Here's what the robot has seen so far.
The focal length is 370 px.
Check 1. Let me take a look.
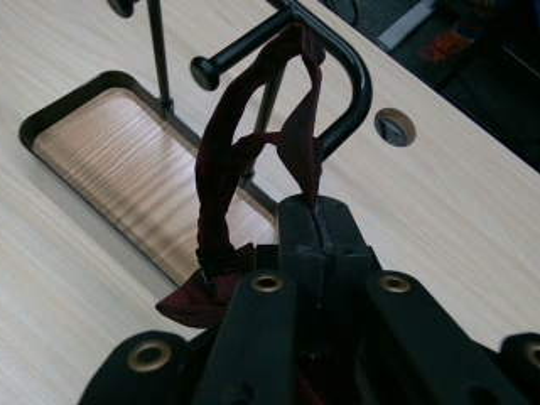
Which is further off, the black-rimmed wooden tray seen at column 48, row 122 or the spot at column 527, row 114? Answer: The spot at column 527, row 114
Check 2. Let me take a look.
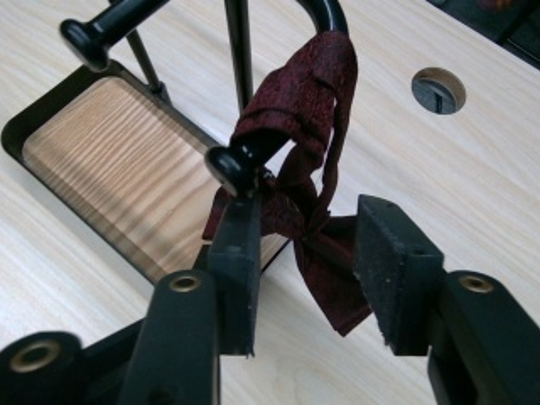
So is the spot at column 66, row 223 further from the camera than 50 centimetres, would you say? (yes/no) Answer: No
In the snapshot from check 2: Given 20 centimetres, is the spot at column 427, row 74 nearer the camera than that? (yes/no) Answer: No
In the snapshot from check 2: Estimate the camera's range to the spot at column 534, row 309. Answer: 26.0 centimetres
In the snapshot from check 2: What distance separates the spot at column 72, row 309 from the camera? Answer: 24.4 centimetres
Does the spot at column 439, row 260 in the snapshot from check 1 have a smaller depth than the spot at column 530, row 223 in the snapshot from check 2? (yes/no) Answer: No
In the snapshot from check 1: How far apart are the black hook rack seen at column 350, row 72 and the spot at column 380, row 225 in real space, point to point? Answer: 23.3 centimetres
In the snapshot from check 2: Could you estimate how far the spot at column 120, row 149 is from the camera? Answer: 27.6 centimetres
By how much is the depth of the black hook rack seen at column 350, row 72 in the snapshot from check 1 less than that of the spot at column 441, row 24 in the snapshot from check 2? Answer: 21.5 centimetres
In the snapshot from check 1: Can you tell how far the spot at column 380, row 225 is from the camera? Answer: 34.1 centimetres
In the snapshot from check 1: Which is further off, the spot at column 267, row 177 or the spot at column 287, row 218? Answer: The spot at column 267, row 177
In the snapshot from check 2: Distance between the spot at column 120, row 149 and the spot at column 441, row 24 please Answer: 31.4 centimetres
